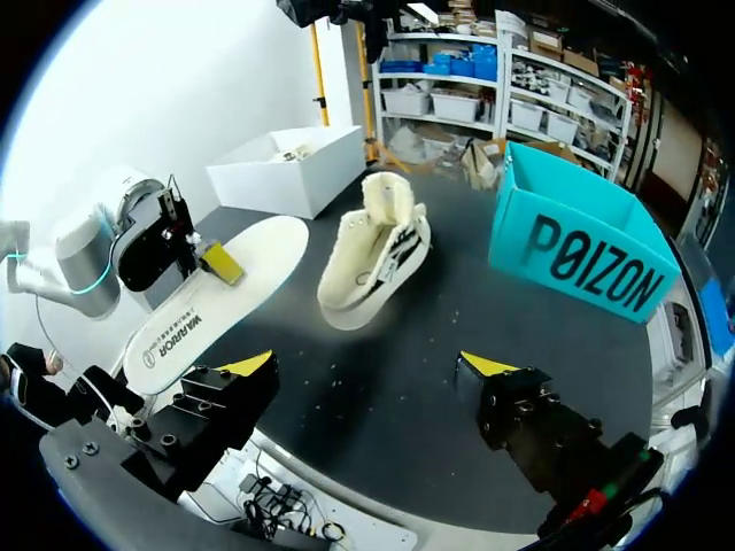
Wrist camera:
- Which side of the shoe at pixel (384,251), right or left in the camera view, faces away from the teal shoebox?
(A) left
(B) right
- A
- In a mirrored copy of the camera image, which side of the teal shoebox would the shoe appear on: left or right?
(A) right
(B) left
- A
